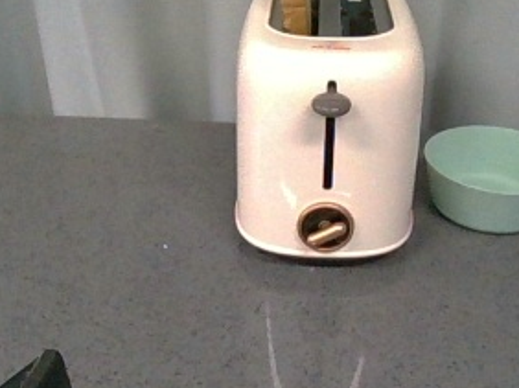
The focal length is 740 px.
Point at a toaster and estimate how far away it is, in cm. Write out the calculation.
Position in the image: (330, 98)
Opposite edges: (237, 116), (419, 118)
Apparent size = √((419 - 237)² + (118 - 116)²) = 182 px
Real size ≈ 12.2 cm
Depth = focal length × real size / apparent size = 740 × 12.2 / 182 = 49.6 cm
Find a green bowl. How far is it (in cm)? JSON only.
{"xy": [477, 194], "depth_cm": 56.7}
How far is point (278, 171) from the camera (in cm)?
49.8
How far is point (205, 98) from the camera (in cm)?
76.7
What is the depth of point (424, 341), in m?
0.481
